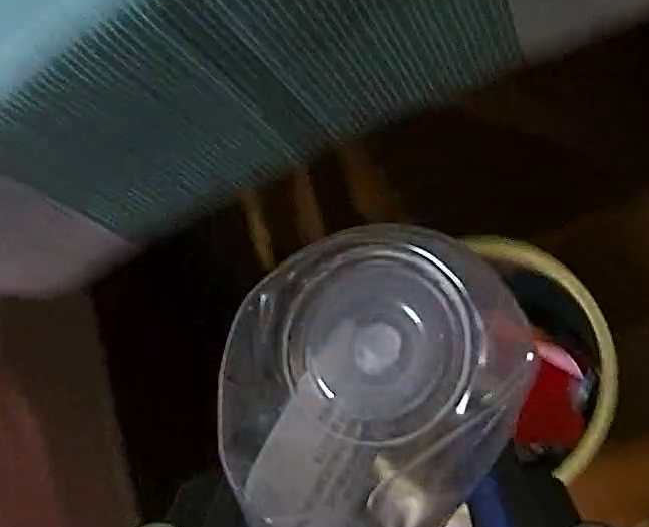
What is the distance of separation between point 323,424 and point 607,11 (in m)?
0.242

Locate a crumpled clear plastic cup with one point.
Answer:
(369, 385)

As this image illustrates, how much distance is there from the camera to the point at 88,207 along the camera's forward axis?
291mm

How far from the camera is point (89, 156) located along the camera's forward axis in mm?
257

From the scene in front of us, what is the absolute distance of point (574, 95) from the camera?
0.761 m

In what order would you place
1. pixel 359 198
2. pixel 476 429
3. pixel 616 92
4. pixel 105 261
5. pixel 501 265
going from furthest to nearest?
1. pixel 359 198
2. pixel 616 92
3. pixel 501 265
4. pixel 105 261
5. pixel 476 429

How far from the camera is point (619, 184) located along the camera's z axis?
0.709m

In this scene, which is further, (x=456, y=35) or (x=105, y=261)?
(x=105, y=261)

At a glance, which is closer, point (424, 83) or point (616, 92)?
point (424, 83)

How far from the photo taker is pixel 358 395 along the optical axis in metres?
0.094

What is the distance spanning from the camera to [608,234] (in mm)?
704

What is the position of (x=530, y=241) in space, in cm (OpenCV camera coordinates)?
(26.0, -2.7, 74.9)

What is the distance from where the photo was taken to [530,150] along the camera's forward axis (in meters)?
0.773

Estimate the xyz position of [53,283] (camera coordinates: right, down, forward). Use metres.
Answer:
(-0.165, 0.012, 0.349)

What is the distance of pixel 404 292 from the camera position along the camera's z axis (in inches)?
3.92

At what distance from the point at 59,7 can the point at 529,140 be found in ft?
2.251

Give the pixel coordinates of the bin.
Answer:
(589, 363)

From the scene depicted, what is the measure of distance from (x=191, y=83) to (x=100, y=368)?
1.675 feet

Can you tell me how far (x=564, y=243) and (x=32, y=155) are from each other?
645mm
